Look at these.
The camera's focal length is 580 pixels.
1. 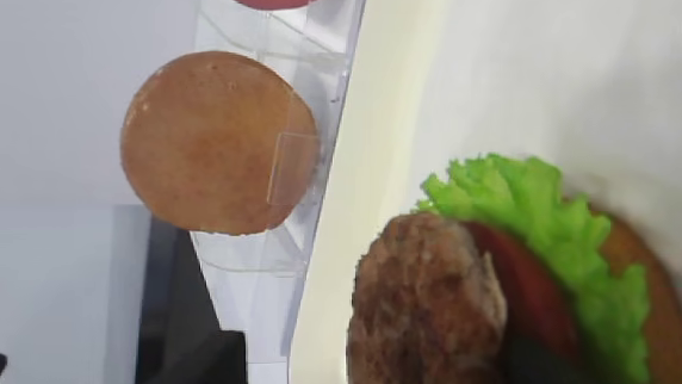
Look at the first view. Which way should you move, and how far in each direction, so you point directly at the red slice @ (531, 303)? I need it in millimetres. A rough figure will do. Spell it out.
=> thirty-two millimetres right and ten millimetres up
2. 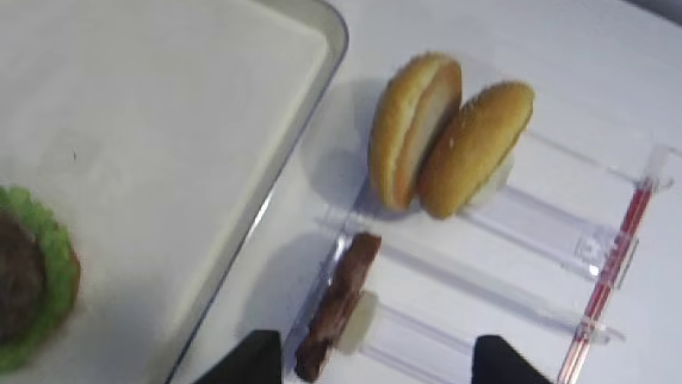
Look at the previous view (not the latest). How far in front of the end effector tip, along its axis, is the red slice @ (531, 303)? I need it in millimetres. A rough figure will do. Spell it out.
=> seven millimetres
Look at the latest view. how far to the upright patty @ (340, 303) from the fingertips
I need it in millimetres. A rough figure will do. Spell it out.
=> one hundred sixty-two millimetres
